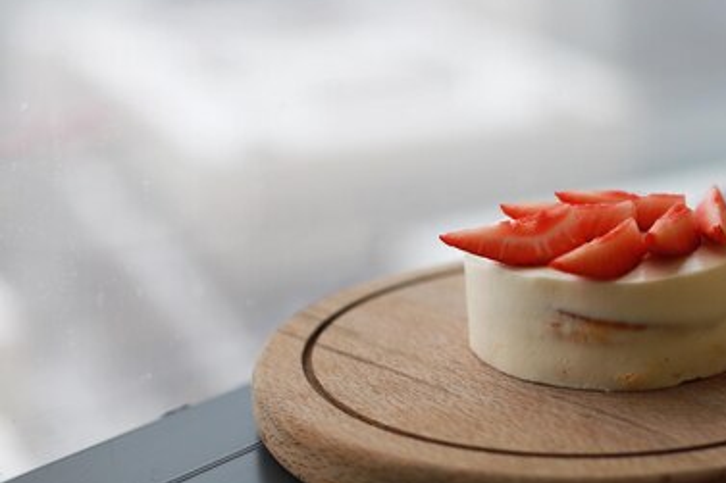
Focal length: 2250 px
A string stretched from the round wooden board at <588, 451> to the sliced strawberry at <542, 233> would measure 8.5 centimetres.
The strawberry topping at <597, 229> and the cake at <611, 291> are 3.6 centimetres apart.
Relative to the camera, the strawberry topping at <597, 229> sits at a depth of 78.8 centimetres.
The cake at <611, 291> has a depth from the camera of 75.9 centimetres.
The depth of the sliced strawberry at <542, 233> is 77.7 centimetres.
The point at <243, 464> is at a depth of 78.5 centimetres.
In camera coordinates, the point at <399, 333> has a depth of 82.8 centimetres.
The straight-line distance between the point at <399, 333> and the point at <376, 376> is 4.1 centimetres.
